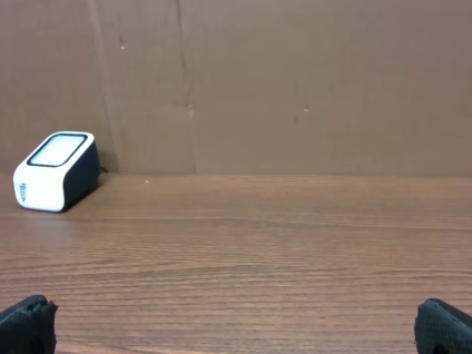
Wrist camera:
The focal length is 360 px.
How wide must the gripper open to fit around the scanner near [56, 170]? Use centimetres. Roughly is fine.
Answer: 14cm
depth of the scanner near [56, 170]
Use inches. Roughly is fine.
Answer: 21in
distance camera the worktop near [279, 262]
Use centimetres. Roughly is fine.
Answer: 41cm
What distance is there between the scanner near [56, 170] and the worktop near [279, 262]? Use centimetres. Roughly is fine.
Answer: 35cm
